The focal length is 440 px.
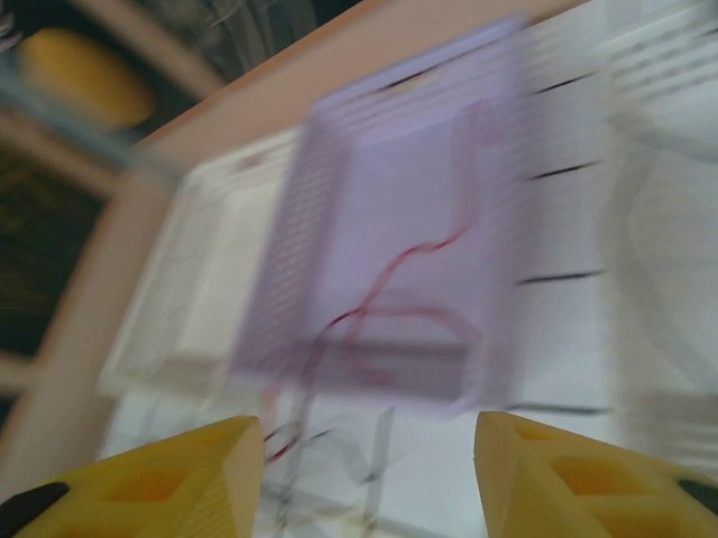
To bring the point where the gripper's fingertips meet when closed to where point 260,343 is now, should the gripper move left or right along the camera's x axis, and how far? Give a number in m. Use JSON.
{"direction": "left", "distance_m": 0.100}

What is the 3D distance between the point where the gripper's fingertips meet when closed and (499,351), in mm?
245

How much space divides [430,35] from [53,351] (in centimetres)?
71.6

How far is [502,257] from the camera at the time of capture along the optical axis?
1.238ft

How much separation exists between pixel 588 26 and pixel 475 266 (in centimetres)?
26.3

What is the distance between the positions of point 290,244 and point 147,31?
1.199 ft

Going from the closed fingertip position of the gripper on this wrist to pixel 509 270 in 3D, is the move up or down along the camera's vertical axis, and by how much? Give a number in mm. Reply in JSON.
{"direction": "up", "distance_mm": 37}

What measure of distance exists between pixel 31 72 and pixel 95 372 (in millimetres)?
487

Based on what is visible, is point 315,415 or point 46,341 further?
point 46,341

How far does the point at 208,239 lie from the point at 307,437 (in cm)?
38.7

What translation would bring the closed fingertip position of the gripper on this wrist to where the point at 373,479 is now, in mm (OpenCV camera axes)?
(10, 137, 276)

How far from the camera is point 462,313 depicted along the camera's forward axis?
378 millimetres

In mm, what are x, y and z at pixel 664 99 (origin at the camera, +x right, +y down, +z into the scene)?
(228, -130, 327)

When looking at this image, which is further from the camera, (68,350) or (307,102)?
(68,350)

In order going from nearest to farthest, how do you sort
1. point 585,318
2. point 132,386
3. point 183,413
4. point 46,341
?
point 585,318 < point 132,386 < point 183,413 < point 46,341

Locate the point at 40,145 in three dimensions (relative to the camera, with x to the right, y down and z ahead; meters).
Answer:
(-0.520, -0.211, 0.718)

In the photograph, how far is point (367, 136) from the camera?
0.54 meters

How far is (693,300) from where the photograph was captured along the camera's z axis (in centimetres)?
27.9

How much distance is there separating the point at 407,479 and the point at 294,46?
51.3 cm

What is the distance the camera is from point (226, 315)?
0.60 m

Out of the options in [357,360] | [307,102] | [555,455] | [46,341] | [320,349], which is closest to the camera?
[555,455]

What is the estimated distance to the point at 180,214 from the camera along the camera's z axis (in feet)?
2.18

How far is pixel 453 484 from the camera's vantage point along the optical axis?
12.87 inches

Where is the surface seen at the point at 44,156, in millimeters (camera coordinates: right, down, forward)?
(-515, -192, 719)

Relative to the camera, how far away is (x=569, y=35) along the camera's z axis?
1.419 ft

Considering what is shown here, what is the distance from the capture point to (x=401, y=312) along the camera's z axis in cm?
41.9

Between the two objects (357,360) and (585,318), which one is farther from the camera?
(357,360)
